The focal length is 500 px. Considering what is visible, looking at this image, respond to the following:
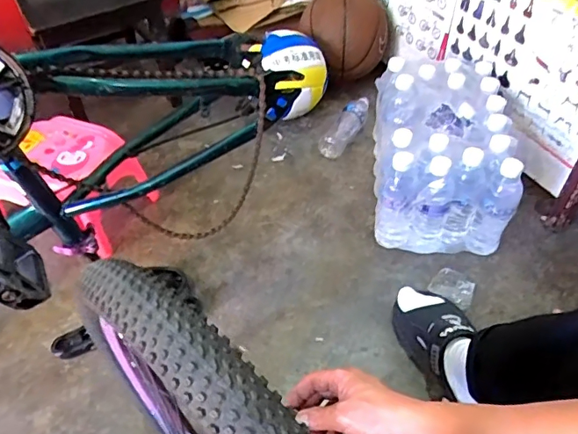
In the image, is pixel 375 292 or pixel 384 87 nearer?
pixel 375 292

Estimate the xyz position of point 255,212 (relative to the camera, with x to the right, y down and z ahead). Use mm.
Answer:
(-74, -11, 1077)

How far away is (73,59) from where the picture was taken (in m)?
0.609

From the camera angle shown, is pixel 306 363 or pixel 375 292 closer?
pixel 306 363

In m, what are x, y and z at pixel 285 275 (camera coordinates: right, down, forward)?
(-0.008, 0.114, 0.963)

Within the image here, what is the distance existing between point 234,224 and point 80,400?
1.413 ft

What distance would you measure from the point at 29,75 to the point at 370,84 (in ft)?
3.179

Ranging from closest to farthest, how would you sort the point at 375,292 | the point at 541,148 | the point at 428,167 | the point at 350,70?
the point at 428,167 < the point at 375,292 < the point at 541,148 < the point at 350,70

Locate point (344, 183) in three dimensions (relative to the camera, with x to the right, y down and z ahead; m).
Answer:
(0.126, -0.076, 1.118)

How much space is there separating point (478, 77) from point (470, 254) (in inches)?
14.43

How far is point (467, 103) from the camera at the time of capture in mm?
970

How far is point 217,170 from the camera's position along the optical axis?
115.6 cm

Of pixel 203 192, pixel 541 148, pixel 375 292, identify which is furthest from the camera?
pixel 203 192

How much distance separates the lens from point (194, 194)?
1136mm

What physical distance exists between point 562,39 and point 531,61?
0.082 metres

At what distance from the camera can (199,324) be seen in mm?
325

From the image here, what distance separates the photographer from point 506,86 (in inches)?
39.56

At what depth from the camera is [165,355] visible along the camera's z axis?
0.312 m

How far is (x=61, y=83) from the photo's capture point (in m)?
0.543

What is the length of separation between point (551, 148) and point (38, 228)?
95.0cm

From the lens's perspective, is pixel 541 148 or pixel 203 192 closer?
pixel 541 148

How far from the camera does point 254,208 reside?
112.2cm

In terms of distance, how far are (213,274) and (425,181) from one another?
0.432 metres
